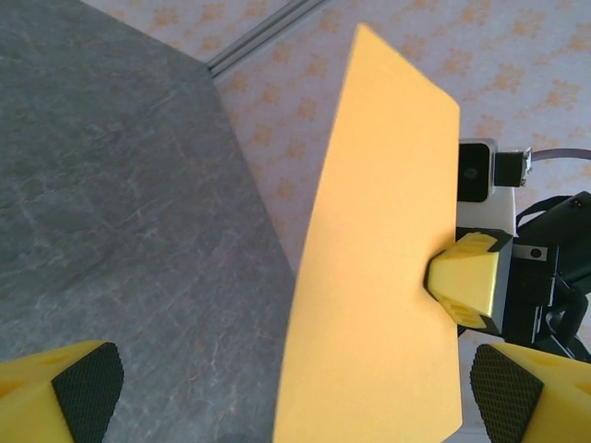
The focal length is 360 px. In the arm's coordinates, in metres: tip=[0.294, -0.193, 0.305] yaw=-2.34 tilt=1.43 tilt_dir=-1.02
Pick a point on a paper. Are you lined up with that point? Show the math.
Paper: pixel (379, 277)
Where the gripper would land if lowered vertically: left of the image
Gap right in the image ≈ 0.043 m
Gap up in the image ≈ 0.048 m
Image right, in the arm's axes = (cos(yaw), sin(yaw)) = (cos(-2.34), sin(-2.34)) = (-0.696, -0.718)
Image up, in the arm's axes = (-sin(yaw), cos(yaw)) = (0.718, -0.696)
Move = gap right · image right + gap up · image up = 0.043 · (-0.696, -0.718) + 0.048 · (0.718, -0.696) = (0.005, -0.064) m
New position = tip + move = (0.294, -0.193) + (0.005, -0.064) = (0.299, -0.257) m
Length of the move = √(0.005² + (-0.064)²) = 0.064 m
Lined up (within 0.02 m)? 0.064 ≥ 0.02, so no
